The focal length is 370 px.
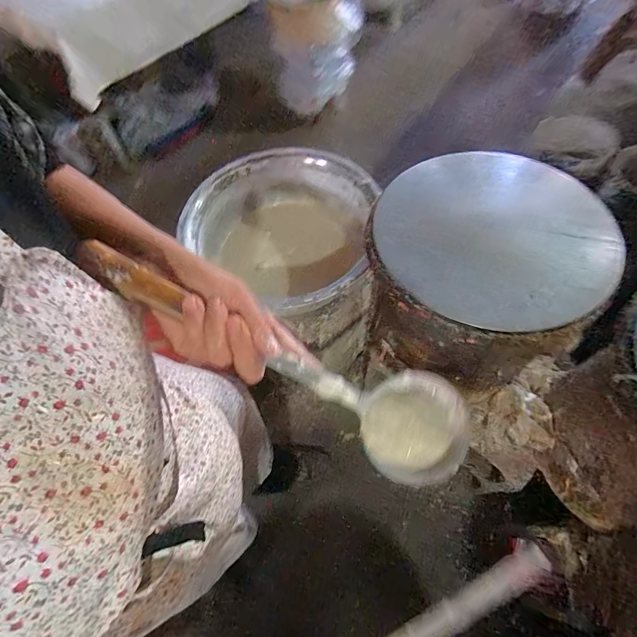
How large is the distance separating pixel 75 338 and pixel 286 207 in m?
0.89

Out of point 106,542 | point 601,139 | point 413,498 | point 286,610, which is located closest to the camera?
point 106,542

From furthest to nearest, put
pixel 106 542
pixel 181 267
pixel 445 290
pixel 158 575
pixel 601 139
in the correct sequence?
pixel 601 139
pixel 445 290
pixel 158 575
pixel 181 267
pixel 106 542

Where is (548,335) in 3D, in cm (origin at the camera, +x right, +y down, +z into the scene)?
(34.1, 2.5, 54.5)

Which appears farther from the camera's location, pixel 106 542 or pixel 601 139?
pixel 601 139

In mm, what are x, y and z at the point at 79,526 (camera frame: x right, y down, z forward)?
(-142, 123, 215)

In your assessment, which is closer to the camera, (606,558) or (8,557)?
(8,557)

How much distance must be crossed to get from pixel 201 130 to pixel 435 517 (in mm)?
2554

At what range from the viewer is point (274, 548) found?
1125 millimetres

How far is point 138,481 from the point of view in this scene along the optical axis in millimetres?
250

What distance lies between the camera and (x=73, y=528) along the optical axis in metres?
0.21

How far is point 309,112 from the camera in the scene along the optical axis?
2.41 metres

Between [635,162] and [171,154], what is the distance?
2.52 meters

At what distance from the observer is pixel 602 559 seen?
75.9cm

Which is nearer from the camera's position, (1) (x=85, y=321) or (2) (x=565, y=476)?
(1) (x=85, y=321)

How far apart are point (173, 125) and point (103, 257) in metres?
2.56

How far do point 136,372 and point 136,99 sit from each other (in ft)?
8.77

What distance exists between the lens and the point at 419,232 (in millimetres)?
662

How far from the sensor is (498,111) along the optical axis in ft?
7.03

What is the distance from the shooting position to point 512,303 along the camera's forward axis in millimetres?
558

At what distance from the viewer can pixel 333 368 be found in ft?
4.44

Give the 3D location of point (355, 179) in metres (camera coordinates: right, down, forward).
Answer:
(0.093, -0.351, 0.928)

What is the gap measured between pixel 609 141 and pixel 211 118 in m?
2.20
